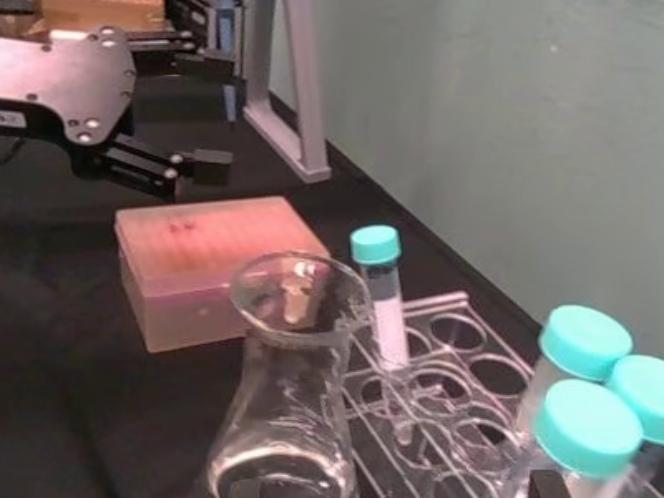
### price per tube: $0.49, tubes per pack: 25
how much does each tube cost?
$0.49 per tube

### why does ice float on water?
ice is less dense than liquid water, so it floats.

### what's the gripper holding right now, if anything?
nothing that i can see

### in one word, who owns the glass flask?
unknown

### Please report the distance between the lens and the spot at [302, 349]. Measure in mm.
The depth is 196 millimetres.

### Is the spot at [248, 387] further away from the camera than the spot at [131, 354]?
No

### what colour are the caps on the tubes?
the tube caps are turquoise.

